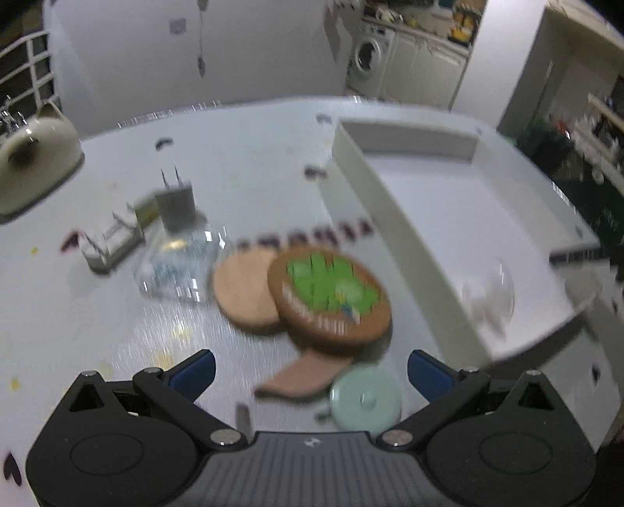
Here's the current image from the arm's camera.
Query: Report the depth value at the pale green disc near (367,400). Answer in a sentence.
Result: From the viewpoint of this photo, the pale green disc near (367,400) is 17.7 centimeters away.
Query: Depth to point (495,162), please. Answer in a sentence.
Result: The camera is separated from point (495,162) by 37.1 centimeters.
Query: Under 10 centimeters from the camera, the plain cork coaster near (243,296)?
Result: No
